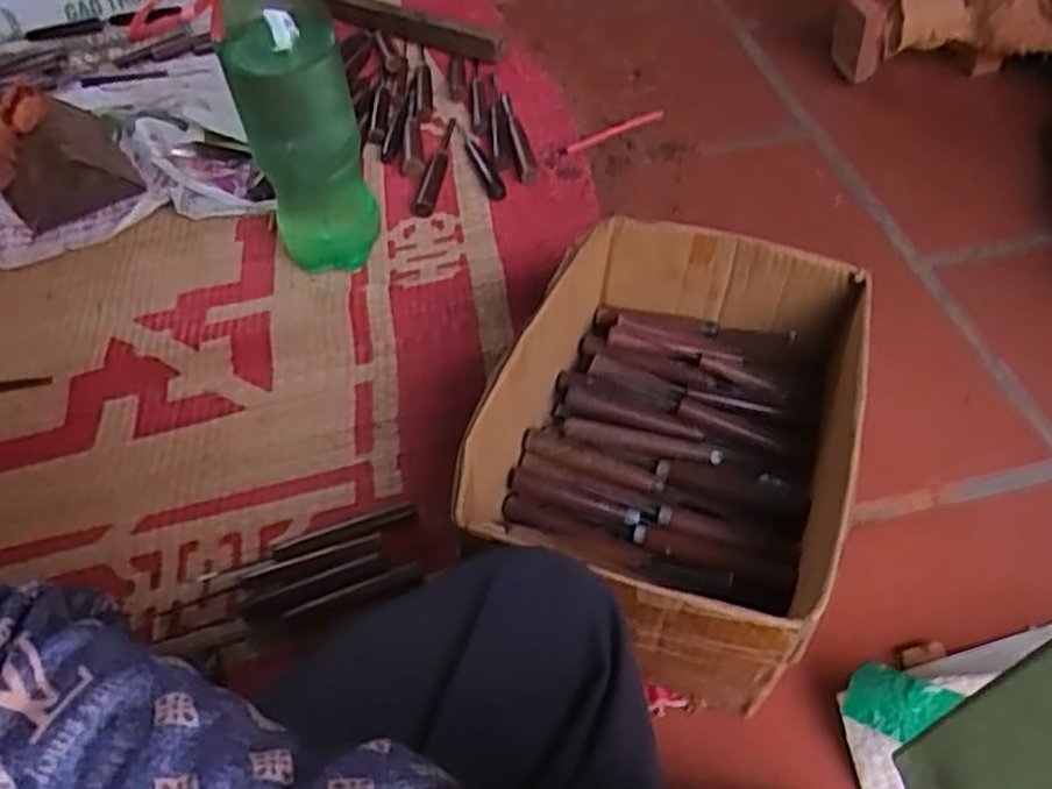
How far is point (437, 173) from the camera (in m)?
1.016
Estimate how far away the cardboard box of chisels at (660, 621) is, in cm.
65.2
